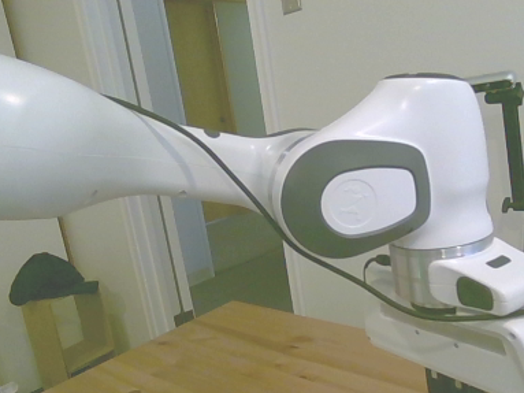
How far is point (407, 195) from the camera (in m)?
0.375
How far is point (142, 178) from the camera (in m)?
0.433
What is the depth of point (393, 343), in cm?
51.0
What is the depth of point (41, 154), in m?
0.323
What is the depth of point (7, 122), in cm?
30.8
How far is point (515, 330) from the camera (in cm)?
38.0
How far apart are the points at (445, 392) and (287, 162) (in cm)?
25.5
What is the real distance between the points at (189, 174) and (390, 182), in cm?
18.0
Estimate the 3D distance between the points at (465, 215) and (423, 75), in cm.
10.8
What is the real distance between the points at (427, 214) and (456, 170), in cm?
3.8
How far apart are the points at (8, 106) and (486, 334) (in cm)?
36.0
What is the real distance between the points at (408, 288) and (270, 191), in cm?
13.6
